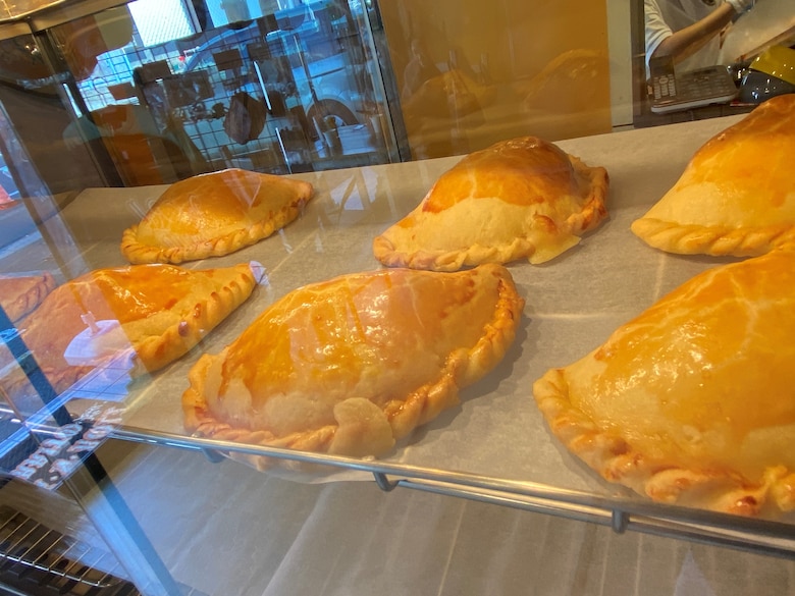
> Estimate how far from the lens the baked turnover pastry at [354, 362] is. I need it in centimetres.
Roughly 35.7 centimetres.
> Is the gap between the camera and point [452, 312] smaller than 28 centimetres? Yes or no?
no
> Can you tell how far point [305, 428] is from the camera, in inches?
Maybe 13.8 inches.
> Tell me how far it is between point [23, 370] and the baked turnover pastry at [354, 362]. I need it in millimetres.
Estimated: 159 millimetres.
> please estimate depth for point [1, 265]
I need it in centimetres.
About 41.2 centimetres.
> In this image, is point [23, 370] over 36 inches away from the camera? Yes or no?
no
